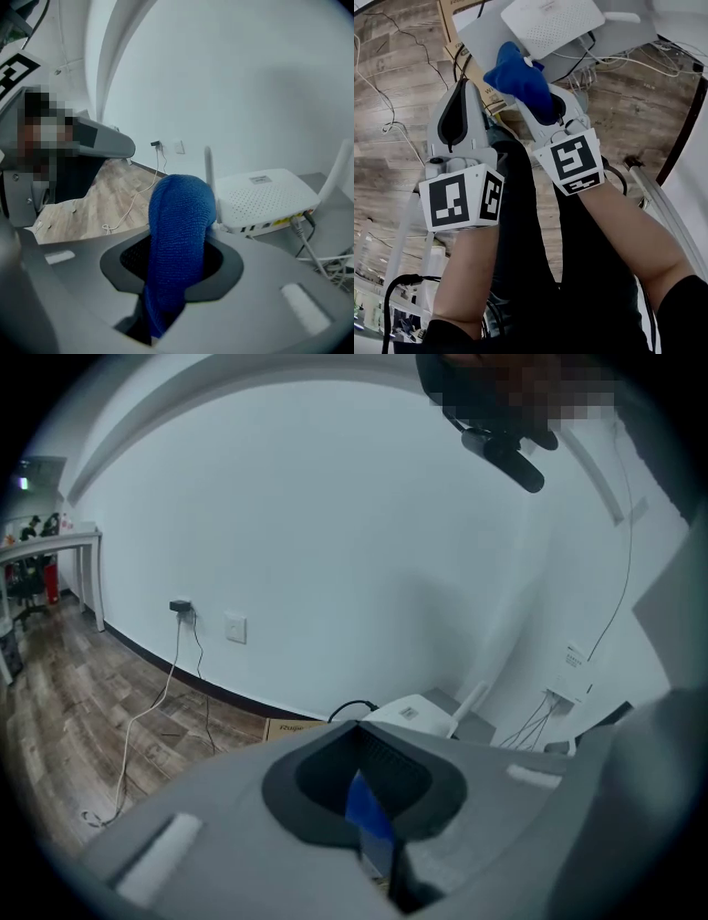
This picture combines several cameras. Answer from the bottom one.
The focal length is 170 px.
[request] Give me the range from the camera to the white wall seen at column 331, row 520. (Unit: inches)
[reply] ~15.0 inches
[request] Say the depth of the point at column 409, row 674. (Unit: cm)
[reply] ~53.9 centimeters
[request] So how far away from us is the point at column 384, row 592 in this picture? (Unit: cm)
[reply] ~44.7 centimeters
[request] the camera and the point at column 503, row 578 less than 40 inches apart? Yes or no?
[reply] yes
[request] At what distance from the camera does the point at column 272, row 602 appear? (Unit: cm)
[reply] ~45.7 centimeters
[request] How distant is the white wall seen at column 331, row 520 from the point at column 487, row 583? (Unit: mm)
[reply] ~498 millimeters
